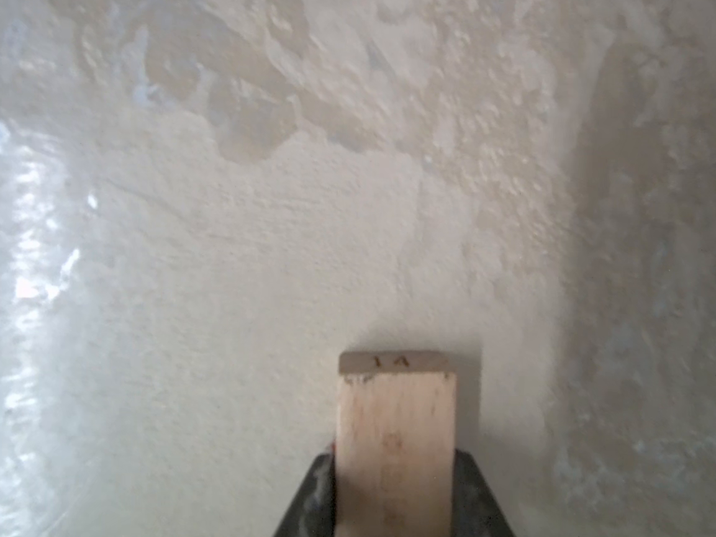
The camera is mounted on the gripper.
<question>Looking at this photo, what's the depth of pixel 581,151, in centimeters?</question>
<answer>About 10.0 cm</answer>
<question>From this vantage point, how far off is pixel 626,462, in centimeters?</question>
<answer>About 10.8 cm</answer>
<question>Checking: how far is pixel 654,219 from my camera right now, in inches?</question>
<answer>About 4.0 in</answer>
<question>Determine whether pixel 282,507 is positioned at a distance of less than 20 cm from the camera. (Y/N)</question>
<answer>Y</answer>
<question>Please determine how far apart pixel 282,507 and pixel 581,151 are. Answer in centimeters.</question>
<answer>About 10.8 cm</answer>
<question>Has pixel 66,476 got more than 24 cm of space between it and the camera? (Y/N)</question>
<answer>N</answer>
